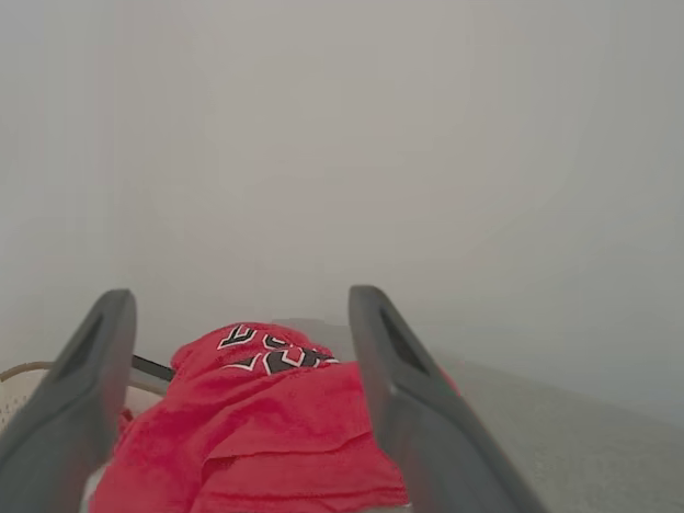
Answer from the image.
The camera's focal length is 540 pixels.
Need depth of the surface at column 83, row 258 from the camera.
About 33 in from the camera.
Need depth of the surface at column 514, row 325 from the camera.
About 29 in from the camera.
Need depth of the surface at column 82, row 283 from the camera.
About 33 in from the camera.
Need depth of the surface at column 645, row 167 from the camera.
About 24 in from the camera.
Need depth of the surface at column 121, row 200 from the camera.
About 32 in from the camera.
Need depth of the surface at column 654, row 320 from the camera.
About 27 in from the camera.
